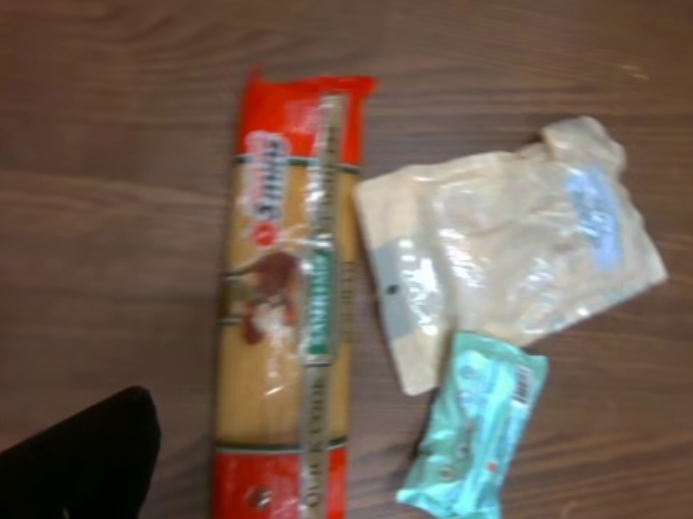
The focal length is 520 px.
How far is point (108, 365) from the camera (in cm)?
33.0
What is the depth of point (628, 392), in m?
0.413
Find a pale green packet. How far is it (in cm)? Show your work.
Location: (495, 376)
Edges: (431, 415), (516, 446)
Size in pixels = sqrt((516 - 431)^2 + (446 - 415)^2) = 90 px
Real size ≈ 6.2 cm
Depth = focal length * real size / size in pixels = 520 * 6.2 / 90 = 35.8 cm
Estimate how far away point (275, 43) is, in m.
0.376
